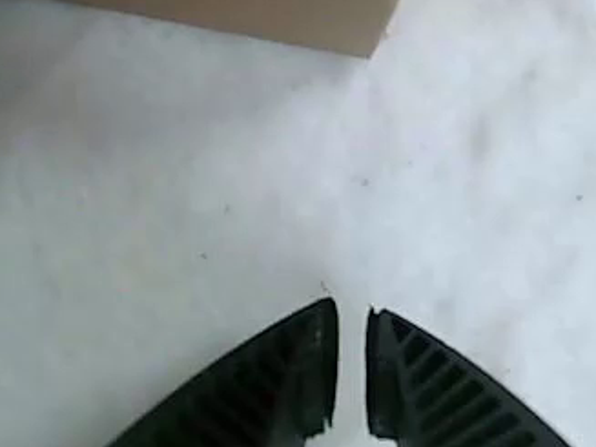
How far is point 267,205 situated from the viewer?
145 mm

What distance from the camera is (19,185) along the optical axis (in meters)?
0.146

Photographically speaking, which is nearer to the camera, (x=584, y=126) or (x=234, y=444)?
(x=234, y=444)

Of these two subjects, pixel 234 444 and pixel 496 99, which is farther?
pixel 496 99

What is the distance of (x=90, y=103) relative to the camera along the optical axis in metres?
0.147

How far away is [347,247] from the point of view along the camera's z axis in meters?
0.144

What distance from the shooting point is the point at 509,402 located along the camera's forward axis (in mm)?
108

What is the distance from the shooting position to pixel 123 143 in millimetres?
146

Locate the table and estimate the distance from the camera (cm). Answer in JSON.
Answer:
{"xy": [70, 174], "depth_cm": 14.6}

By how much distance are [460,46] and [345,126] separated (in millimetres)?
25

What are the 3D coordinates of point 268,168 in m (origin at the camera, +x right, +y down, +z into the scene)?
(-0.005, -0.010, 0.146)

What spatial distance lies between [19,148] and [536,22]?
9.3 cm

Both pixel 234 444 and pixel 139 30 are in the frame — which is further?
pixel 139 30

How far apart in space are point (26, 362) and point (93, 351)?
0.011 meters

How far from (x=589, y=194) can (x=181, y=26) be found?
0.078 metres

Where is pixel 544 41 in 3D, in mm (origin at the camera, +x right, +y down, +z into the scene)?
(45, -33, 146)

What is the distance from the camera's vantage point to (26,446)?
14.3 cm

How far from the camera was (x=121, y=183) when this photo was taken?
14.6 cm
